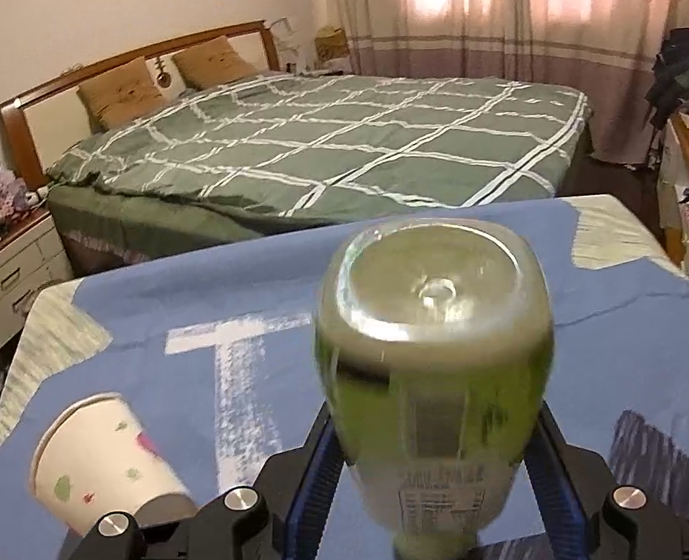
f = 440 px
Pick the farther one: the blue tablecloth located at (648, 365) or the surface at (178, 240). Farther: the surface at (178, 240)
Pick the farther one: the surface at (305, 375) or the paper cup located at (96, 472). Farther: the surface at (305, 375)
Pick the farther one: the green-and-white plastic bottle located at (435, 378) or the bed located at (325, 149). Farther: the bed
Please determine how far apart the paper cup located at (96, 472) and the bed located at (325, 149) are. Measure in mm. Just about 1218 mm.
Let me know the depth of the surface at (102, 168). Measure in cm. Depth: 157.8 cm.
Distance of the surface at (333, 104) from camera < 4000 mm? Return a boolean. true
